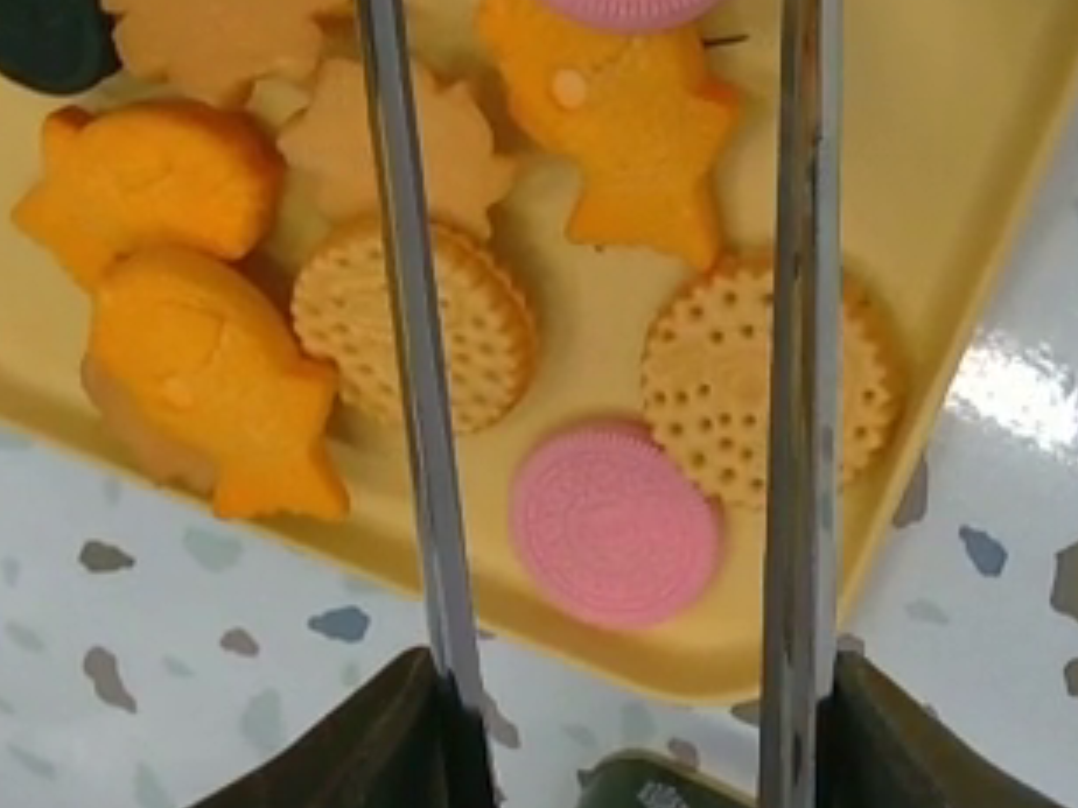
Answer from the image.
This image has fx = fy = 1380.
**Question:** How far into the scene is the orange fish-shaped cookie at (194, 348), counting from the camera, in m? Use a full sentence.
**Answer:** The picture puts the orange fish-shaped cookie at (194, 348) at a depth of 0.256 m.

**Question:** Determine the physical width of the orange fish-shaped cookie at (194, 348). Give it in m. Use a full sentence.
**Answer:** The orange fish-shaped cookie at (194, 348) is approximately 0.032 m in width.

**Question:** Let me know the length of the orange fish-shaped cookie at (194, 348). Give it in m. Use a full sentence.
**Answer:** In the real world, the longest dimension of the orange fish-shaped cookie at (194, 348) is about 0.063 m.

